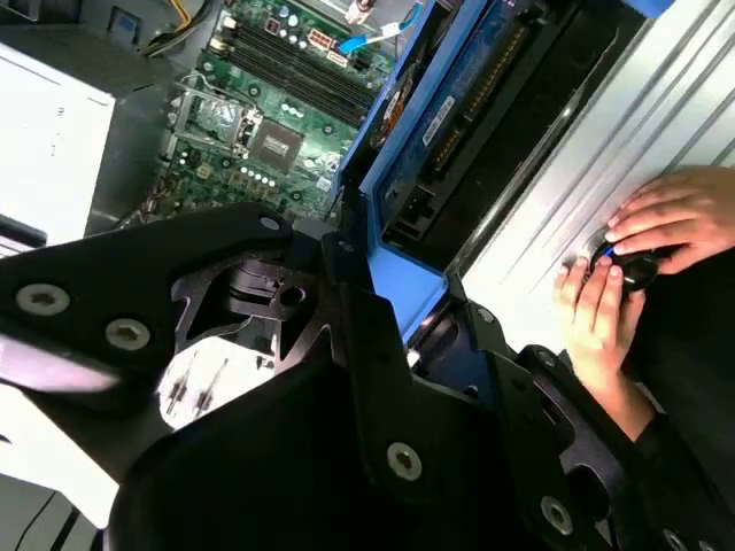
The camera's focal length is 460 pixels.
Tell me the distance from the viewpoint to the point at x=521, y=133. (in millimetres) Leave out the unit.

118

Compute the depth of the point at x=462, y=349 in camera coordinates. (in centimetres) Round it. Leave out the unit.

11

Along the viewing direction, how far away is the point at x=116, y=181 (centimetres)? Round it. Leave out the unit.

34

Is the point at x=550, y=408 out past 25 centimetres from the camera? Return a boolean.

False

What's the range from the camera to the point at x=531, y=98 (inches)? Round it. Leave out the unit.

4

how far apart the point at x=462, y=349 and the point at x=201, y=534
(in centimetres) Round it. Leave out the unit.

8

